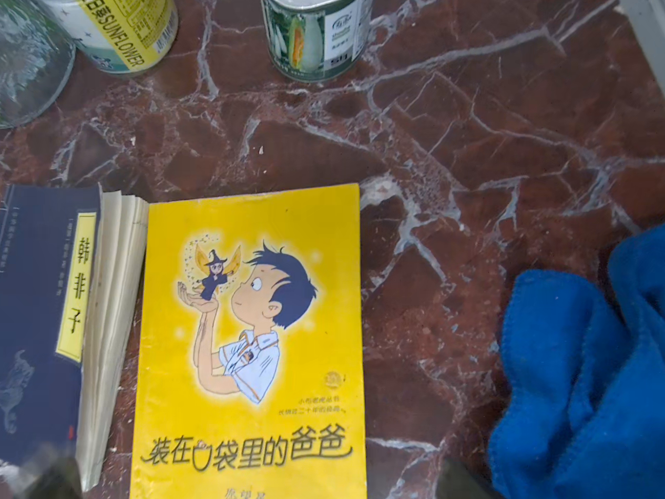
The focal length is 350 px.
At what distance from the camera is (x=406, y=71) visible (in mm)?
273

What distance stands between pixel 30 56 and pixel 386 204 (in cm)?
28.2

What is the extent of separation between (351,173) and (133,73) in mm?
194

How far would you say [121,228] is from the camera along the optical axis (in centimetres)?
22.0

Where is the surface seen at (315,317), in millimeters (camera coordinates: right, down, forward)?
(-12, 38, 213)

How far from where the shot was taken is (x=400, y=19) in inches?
11.03

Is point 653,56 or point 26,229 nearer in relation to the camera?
point 26,229

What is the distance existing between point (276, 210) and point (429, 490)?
0.182 meters

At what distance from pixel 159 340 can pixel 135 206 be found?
87mm

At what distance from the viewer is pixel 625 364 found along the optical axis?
0.692ft

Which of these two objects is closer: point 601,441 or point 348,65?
point 601,441

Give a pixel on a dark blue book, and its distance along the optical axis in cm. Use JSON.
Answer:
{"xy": [20, 324], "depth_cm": 21.8}

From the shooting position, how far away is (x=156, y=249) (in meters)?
0.230

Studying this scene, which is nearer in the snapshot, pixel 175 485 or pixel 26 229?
pixel 175 485

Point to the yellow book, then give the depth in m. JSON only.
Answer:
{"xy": [250, 367], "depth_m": 0.213}

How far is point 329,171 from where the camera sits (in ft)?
0.846

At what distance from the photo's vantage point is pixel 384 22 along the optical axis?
0.280 metres

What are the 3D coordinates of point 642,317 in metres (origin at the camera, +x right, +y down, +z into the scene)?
(0.154, 0.033, 0.216)

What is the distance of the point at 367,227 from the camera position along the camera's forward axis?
0.823ft

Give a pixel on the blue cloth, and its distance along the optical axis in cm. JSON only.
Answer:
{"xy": [636, 389], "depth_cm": 20.8}
